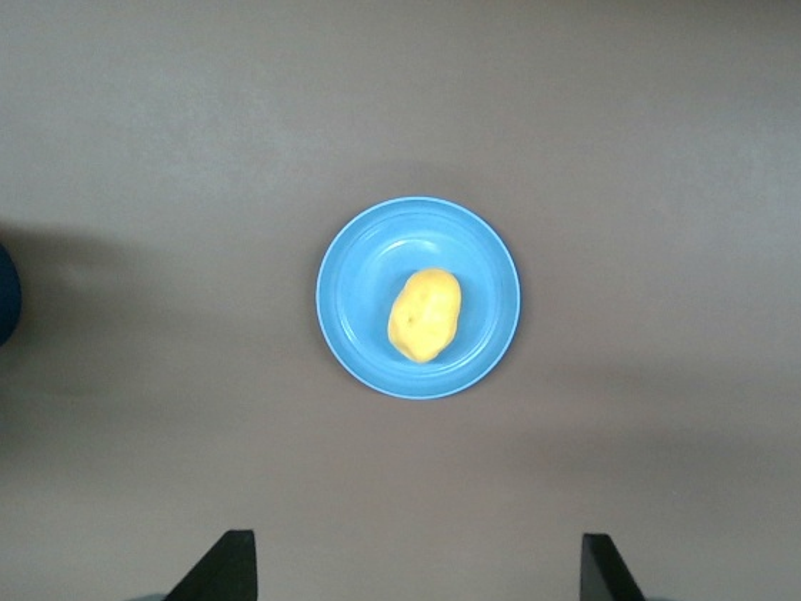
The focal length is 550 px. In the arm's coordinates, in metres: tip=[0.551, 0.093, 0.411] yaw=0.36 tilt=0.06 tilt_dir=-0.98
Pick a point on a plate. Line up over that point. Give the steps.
Plate: at (351, 294)
Spot straight below the gripper: (439, 340)
Gap right in the picture ≈ -0.086 m
Gap up in the picture ≈ 0.040 m
Picture right, in the arm's axes = (cos(yaw), sin(yaw)) = (cos(0.36), sin(0.36)) = (0.936, 0.352)
Picture up, in the arm's axes = (-sin(yaw), cos(yaw)) = (-0.352, 0.936)
Move = gap right * picture right + gap up * picture up = -0.086 * (0.936, 0.352) + 0.040 * (-0.352, 0.936) = (-0.095, 0.007) m
Goal = tip + move = (0.551, 0.093) + (-0.095, 0.007) = (0.456, 0.100) m
Length of the move = sqrt((-0.095)^2 + 0.007^2) = 0.095 m
Already lined up (within 0.02 m)? 0.095 >= 0.02, so no
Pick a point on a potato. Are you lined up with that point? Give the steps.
Potato: at (423, 314)
Spot straight below the gripper: (439, 340)
Gap right in the picture ≈ -0.014 m
Gap up in the picture ≈ 0.025 m
Picture right, in the arm's axes = (cos(yaw), sin(yaw)) = (cos(0.36), sin(0.36)) = (0.936, 0.352)
Picture up, in the arm's axes = (-sin(yaw), cos(yaw)) = (-0.352, 0.936)
Move = gap right * picture right + gap up * picture up = -0.014 * (0.936, 0.352) + 0.025 * (-0.352, 0.936) = (-0.022, 0.018) m
Goal = tip + move = (0.551, 0.093) + (-0.022, 0.018) = (0.529, 0.111) m
Length of the move = sqrt((-0.022)^2 + 0.018^2) = 0.028 m
Lined up (within 0.02 m)? 0.028 >= 0.02, so no
